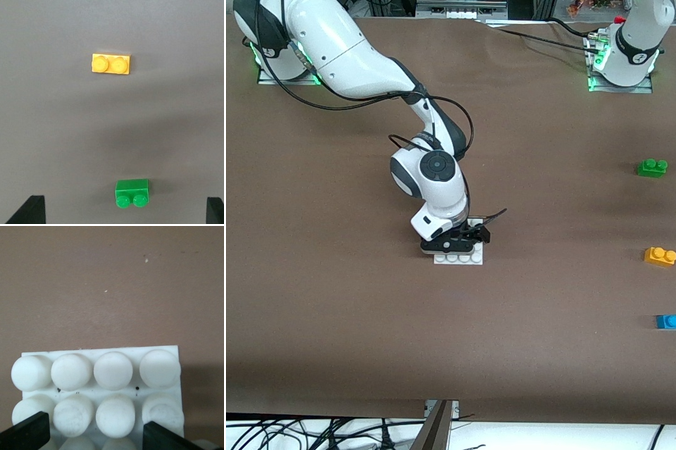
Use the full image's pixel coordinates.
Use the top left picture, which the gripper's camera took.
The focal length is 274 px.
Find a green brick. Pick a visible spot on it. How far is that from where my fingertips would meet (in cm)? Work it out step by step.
Where the fingertips would meet: pixel (127, 202), depth ≈ 16.4 cm
Green brick: pixel (132, 194), depth ≈ 51.5 cm
Forward = object depth - fingertip depth = 51.5 - 16.4 = 35.1 cm
Right of the fingertips ≈ -1.3 cm
Down from the fingertips ≈ 11.6 cm
Distance = sqrt(forward^2 + right^2 + down^2) = sqrt(35.1^2 + (-1.3)^2 + 11.6^2) = 37.0 cm
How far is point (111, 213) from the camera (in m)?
0.572
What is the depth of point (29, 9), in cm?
47.2
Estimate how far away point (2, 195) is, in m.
0.560
